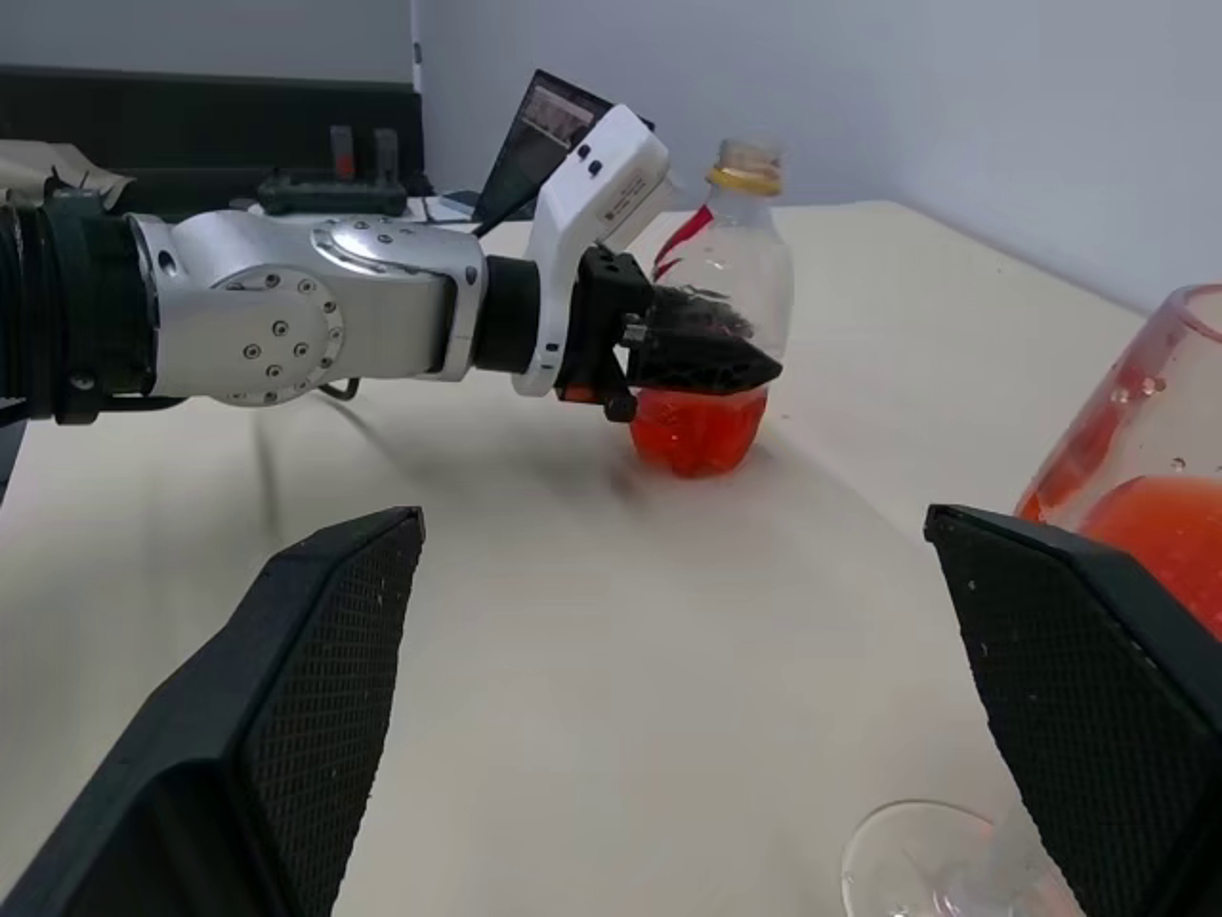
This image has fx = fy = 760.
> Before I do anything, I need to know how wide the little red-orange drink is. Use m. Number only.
0.061
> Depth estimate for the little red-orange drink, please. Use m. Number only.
0.353
